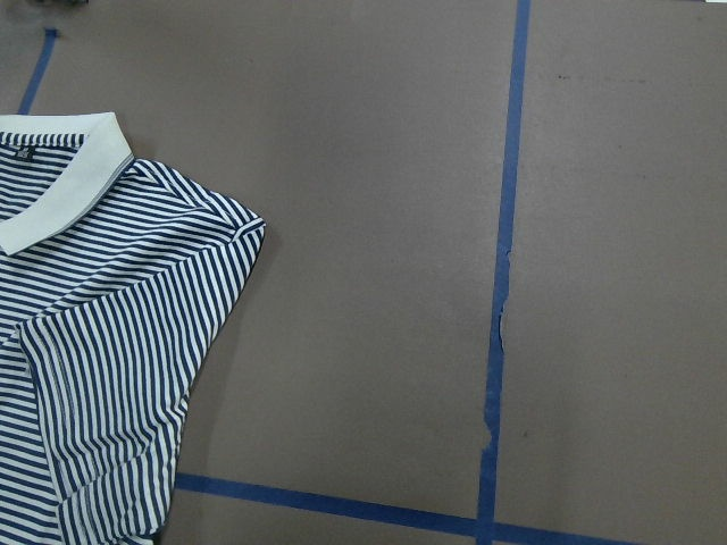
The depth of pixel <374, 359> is 13.7 in.
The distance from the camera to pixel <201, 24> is 17.7 in.
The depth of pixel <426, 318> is 13.9 in.
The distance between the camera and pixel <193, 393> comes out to 14.0 in.
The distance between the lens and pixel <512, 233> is 14.4 in.
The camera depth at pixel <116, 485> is 12.8 in.
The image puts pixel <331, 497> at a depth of 12.8 in.
